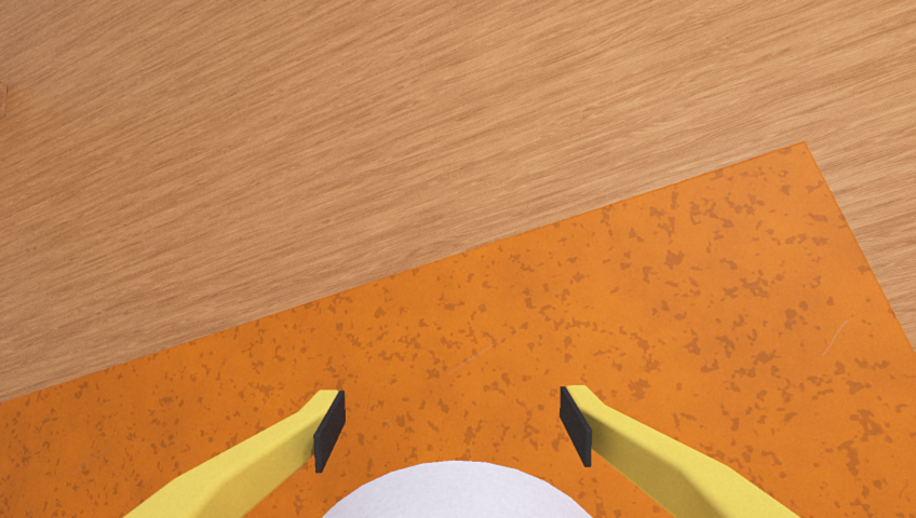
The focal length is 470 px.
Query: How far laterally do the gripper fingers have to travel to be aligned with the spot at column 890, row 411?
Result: 22.7 cm right.
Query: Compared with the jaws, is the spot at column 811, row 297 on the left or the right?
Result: Right.
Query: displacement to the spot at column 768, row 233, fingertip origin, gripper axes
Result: 18.8 cm right, then 5.0 cm up, then 12.1 cm forward.
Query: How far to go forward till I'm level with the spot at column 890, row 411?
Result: 7.3 cm.
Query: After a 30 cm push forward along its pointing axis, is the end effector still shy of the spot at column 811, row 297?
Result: No.
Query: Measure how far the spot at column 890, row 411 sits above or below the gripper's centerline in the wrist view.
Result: 3.9 cm down.
